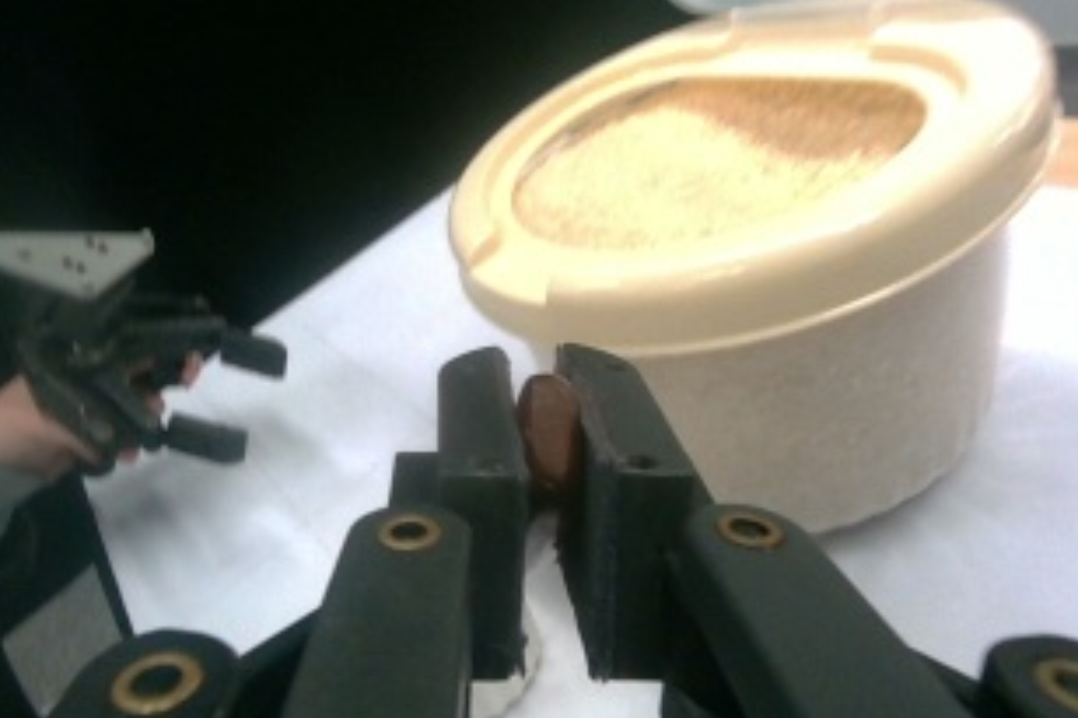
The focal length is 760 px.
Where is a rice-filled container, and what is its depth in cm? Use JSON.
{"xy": [845, 152], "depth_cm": 27.4}
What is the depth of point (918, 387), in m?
0.24
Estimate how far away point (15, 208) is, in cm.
104.8
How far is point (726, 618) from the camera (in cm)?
6.2
